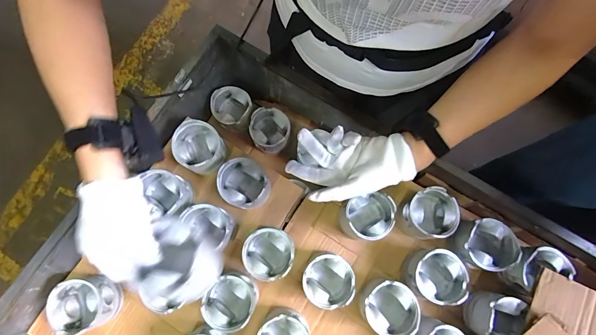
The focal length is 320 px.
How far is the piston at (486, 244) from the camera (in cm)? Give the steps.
Endpoints: (452, 247), (521, 247)
True size ≈ 13.1 cm
Apparent size = 521 - 452 = 69 px
Distance = focal length × true size / apparent size = 320 × 13.1 / 69 = 60.8 cm
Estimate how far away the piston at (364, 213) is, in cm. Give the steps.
Endpoints: (339, 216), (395, 216)
True size ≈ 11.1 cm
Apparent size = 395 - 339 = 56 px
Distance = focal length × true size / apparent size = 320 × 11.1 / 56 = 63.4 cm
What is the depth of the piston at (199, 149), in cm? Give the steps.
Endpoints: (174, 131), (223, 161)
True size ≈ 11.7 cm
Apparent size = √((223 - 174)² + (161 - 131)²) = 57 px
Distance = focal length × true size / apparent size = 320 × 11.7 / 57 = 65.7 cm
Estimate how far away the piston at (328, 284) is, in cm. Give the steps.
Endpoints: (329, 252), (329, 310)
True size ≈ 11.0 cm
Apparent size = 310 - 252 = 58 px
Distance = focal length × true size / apparent size = 320 × 11.0 / 58 = 60.7 cm
